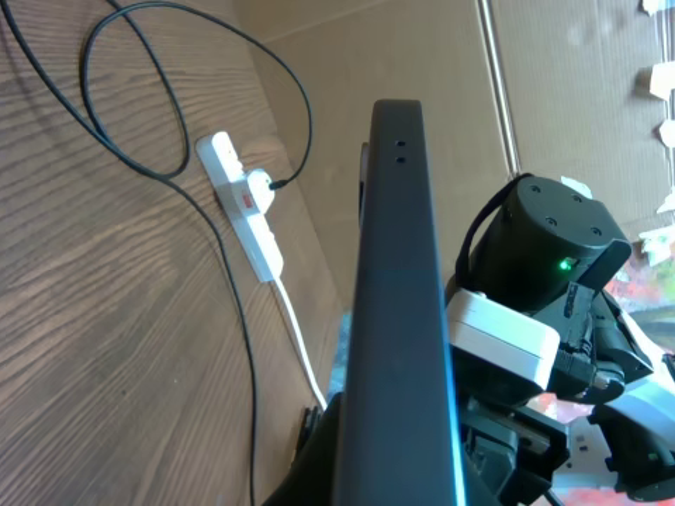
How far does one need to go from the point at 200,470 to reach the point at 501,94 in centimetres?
81.3

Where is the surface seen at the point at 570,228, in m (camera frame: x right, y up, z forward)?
(0.116, 0.012, 0.220)

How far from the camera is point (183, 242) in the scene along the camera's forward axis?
483 mm

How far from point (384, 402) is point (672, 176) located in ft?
3.55

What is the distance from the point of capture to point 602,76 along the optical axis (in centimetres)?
83.6

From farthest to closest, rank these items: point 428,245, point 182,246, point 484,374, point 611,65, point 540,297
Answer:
point 611,65, point 182,246, point 540,297, point 484,374, point 428,245

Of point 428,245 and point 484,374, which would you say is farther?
point 484,374

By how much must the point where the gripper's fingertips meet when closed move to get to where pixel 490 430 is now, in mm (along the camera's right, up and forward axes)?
(62, -45, 102)

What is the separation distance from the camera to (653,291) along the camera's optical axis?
985 mm

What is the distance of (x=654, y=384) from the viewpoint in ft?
1.08

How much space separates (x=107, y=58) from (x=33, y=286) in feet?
0.81

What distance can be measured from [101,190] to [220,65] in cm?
41.7

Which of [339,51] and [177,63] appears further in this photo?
[339,51]

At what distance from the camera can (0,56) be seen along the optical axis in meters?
0.32

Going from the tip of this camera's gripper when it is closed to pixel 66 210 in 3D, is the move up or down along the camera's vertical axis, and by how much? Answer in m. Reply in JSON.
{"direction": "up", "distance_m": 0.065}

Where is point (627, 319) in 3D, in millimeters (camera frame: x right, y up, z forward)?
(200, -46, 300)

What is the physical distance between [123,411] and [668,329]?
3.779 ft

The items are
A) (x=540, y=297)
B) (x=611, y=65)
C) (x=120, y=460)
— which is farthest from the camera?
(x=611, y=65)

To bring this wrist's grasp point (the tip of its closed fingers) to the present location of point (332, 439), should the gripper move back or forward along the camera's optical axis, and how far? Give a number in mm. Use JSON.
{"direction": "back", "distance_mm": 23}

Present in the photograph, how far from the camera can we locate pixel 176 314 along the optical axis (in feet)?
1.43

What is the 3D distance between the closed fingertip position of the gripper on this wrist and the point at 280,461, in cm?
51.6

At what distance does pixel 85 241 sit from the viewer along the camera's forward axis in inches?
13.81

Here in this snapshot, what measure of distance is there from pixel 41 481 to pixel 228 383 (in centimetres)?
23.1

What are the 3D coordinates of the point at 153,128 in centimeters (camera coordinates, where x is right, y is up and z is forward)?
(-18.9, 12.9, 48.5)

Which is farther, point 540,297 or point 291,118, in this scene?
point 291,118

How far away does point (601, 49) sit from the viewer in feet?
2.69

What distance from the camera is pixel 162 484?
36.0 centimetres
